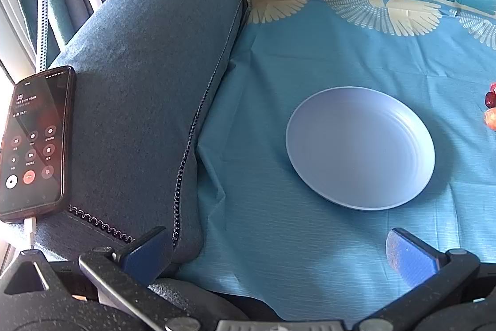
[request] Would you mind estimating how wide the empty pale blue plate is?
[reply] Somewhere near 0.202 m.
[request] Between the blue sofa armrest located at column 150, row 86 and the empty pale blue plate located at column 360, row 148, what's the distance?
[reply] Estimated: 0.279 m.
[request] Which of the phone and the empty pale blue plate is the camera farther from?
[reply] The empty pale blue plate is deeper.
